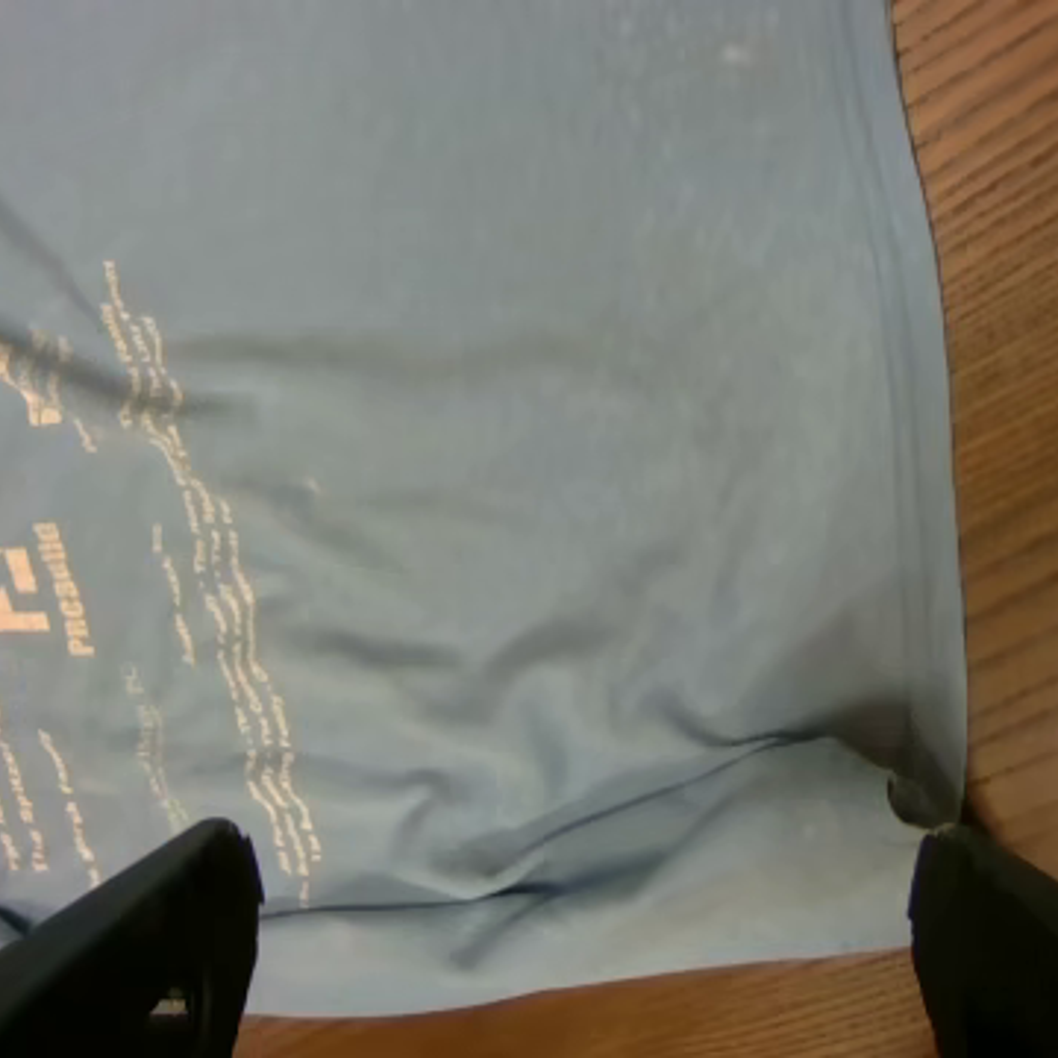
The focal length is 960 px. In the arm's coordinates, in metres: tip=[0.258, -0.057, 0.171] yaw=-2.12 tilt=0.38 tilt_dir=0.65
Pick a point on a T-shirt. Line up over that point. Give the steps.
T-shirt: pixel (301, 386)
Going straight down, the gripper lands at: (822, 474)
Gap right in the image ≈ -0.168 m
Gap up in the image ≈ 0.014 m
Image right, in the arm's axes = (cos(yaw), sin(yaw)) = (cos(-2.12), sin(-2.12)) = (-0.522, -0.853)
Image up, in the arm's axes = (-sin(yaw), cos(yaw)) = (0.853, -0.522)
Move = gap right × image right + gap up × image up = -0.168 × (-0.522, -0.853) + 0.014 × (0.853, -0.522) = (0.100, 0.136) m
Goal = tip + move = (0.258, -0.057) + (0.100, 0.136) = (0.358, 0.079) m
Distance to move = √(0.100² + 0.136²) = 0.169 m
Lined up already (within 0.02 m)? 0.169 ≥ 0.02, so no
